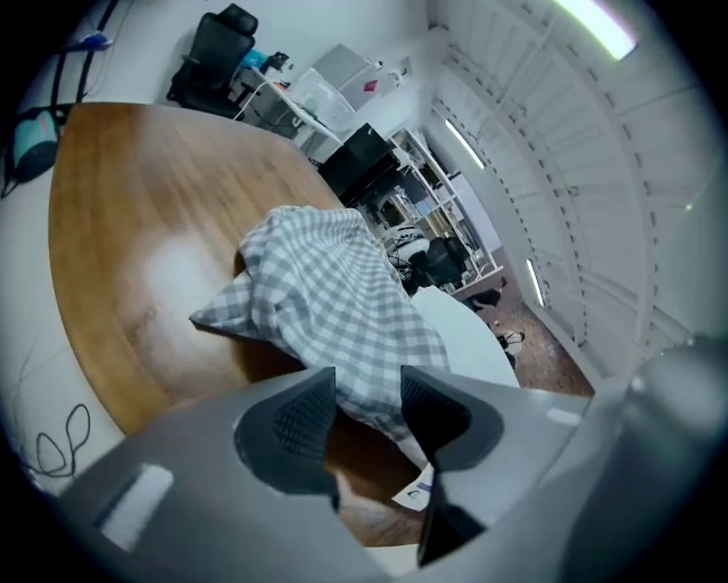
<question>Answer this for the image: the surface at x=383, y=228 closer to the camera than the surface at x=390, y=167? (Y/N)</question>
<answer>N</answer>
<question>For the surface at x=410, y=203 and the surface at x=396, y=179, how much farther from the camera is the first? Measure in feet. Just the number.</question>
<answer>3.4</answer>
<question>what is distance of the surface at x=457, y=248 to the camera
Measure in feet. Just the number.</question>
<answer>5.1</answer>
